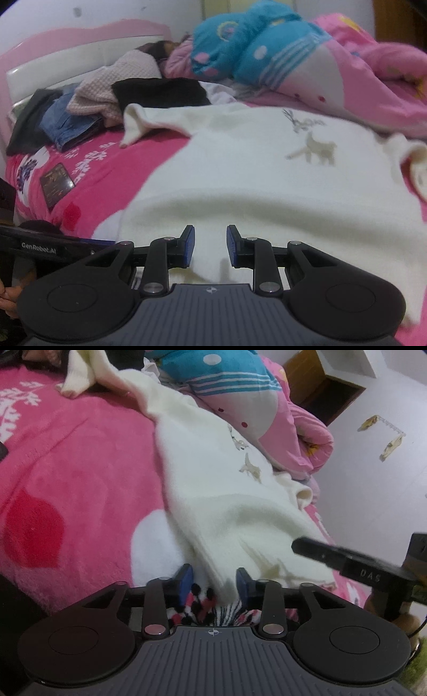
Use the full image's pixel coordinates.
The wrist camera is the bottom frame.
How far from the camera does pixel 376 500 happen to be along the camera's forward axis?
1.259 meters

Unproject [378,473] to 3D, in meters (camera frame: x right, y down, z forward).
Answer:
(1.442, -0.465, 1.279)

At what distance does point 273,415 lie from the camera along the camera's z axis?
0.535 meters

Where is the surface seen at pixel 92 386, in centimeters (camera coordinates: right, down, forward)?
(-19.9, -23.1, 22.5)

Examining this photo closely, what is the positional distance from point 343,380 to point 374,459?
1464mm

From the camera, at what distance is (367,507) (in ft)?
4.311

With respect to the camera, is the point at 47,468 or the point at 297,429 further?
the point at 297,429

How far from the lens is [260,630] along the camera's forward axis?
2.40 inches

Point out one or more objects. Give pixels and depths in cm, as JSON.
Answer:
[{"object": "pink blanket", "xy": [74, 478], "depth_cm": 12.5}]

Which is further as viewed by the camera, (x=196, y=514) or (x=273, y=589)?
(x=196, y=514)

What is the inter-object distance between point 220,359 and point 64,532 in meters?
0.674

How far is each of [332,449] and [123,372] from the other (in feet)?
2.650

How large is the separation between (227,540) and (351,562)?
11.6cm

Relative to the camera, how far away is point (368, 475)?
1.353m

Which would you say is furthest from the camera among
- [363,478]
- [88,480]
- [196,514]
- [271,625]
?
[363,478]

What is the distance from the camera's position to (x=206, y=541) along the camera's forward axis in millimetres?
164

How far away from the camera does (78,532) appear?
108mm

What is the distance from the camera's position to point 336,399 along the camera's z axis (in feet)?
6.005
